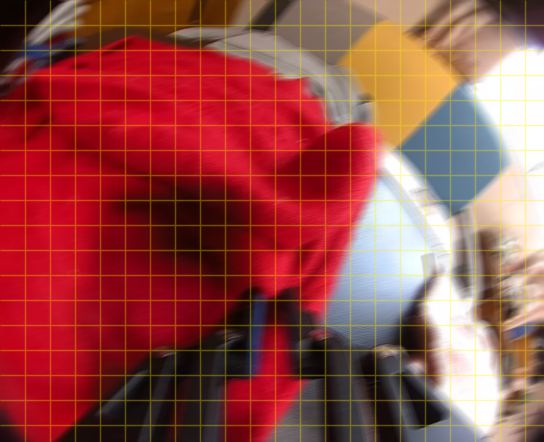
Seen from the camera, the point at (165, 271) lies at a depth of 106mm.
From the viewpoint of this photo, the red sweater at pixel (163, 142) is 104mm away.
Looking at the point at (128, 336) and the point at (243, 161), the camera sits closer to the point at (128, 336).
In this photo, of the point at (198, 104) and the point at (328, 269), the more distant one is the point at (198, 104).
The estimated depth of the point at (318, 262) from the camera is 135mm.
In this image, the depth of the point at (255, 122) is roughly 187mm.
